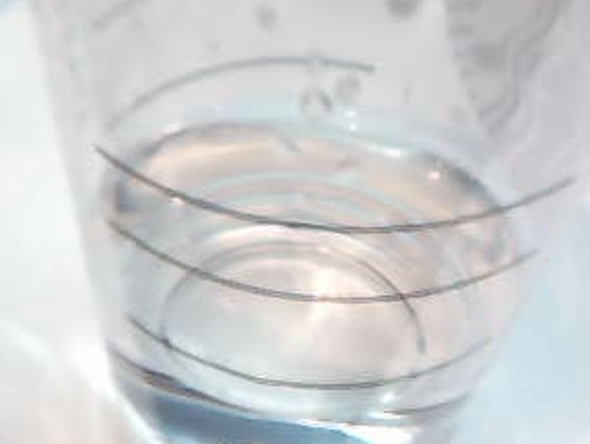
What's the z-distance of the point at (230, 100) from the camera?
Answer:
Looks like 0.25m.
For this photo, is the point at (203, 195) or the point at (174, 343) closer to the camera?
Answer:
The point at (174, 343) is in front.
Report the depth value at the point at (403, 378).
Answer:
0.19m, roughly.
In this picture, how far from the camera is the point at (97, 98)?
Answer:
Approximately 0.25m.
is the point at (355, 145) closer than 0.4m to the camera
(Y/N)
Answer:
Y.
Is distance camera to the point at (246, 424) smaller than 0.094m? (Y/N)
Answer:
N.
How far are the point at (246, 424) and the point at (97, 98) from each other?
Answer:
~0.11m
